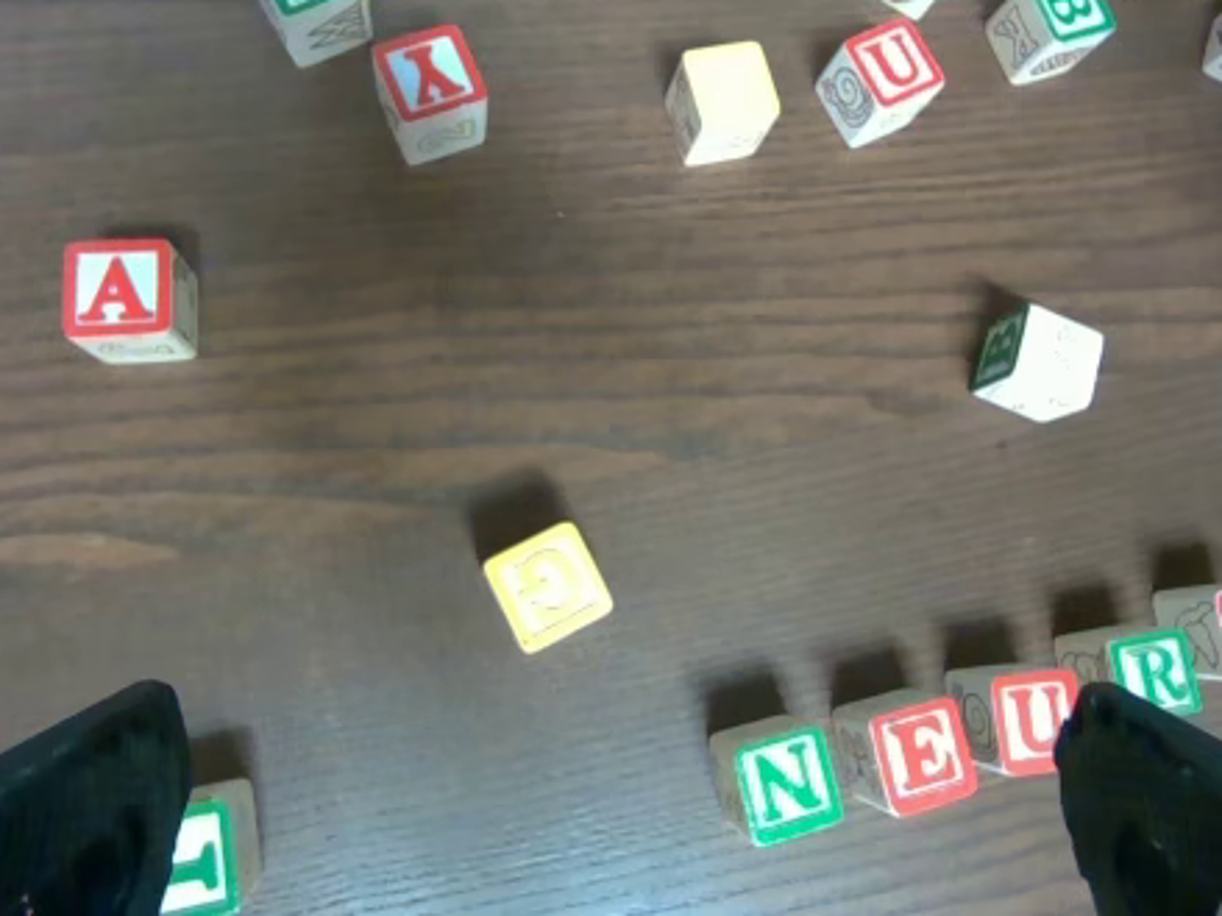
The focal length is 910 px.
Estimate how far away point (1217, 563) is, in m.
0.344
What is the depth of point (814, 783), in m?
0.272
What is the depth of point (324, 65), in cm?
32.5
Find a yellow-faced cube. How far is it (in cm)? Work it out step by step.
Pixel: (549, 591)
Edge pixels: (525, 540), (571, 633)
Size in pixels = sqrt((571 - 525)**2 + (633 - 540)**2) = 104 px
Physical size ~ 3.1 cm
Distance from the camera = focal length * physical size / size in pixels = 910 * 3.1 / 104 = 27.1 cm
